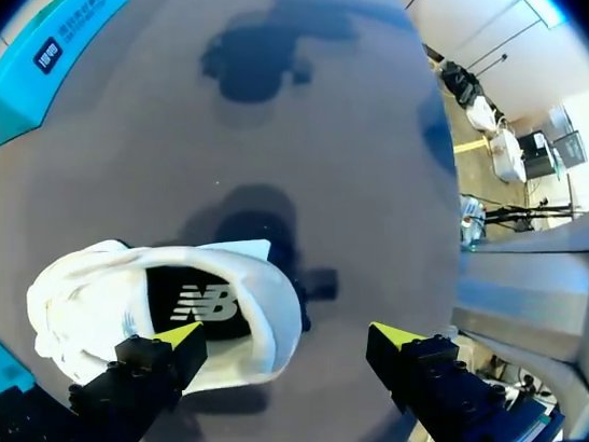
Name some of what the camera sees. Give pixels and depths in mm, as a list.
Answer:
- dark insole [204,300]: 148 mm

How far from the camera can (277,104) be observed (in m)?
0.223

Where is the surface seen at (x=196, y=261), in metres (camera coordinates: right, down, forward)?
(-0.052, 0.021, 0.113)

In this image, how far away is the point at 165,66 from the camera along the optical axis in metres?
0.205

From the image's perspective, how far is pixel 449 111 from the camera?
53.15 inches

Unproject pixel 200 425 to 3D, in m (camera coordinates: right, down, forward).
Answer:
(-0.106, 0.228, 0.162)

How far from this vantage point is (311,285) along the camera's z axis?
8.12 inches

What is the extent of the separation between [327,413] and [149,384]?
24.1cm

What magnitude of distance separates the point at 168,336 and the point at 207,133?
19.2cm

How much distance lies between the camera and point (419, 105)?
266 millimetres

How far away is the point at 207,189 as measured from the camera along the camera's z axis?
199mm

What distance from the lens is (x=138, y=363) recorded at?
4.9 cm

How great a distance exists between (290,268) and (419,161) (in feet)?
0.677

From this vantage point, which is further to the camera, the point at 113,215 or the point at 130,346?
the point at 113,215

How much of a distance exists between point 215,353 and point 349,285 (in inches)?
5.48

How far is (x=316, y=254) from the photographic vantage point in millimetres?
211

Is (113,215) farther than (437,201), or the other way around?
(437,201)
